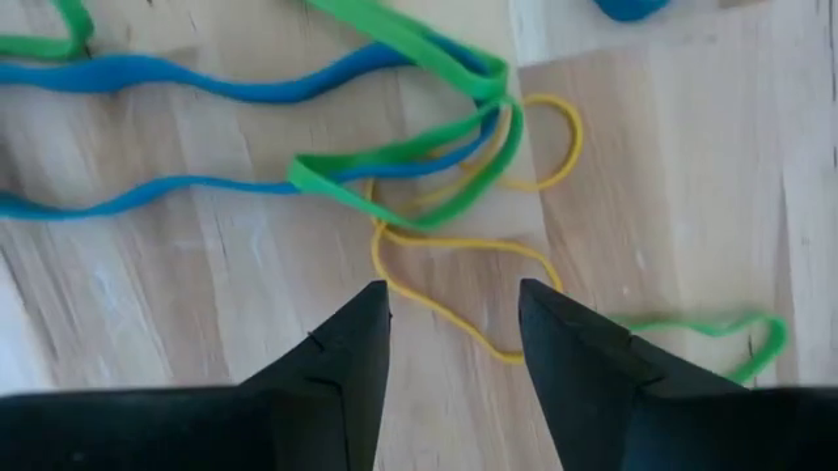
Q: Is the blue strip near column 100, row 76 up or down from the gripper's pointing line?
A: up
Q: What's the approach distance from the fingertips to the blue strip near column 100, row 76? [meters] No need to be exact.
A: 0.03
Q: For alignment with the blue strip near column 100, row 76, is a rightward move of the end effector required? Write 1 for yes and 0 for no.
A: 0
